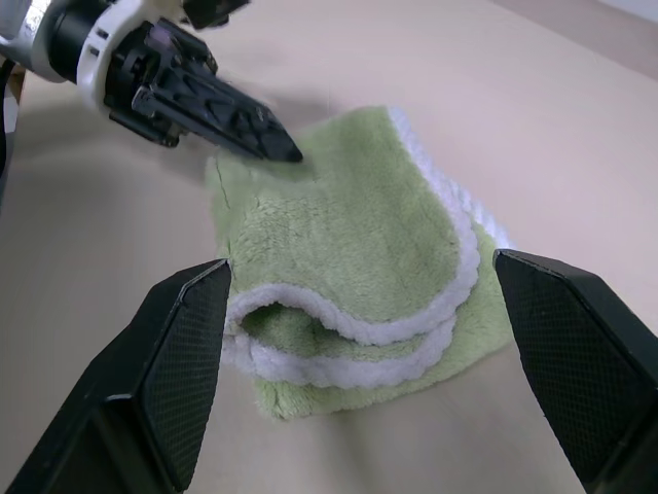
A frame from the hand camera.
> Is the towel located at 350,268 further away from the camera than the point at 391,422?
Yes.
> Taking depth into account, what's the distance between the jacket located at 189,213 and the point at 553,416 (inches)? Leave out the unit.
No jacket in this image.
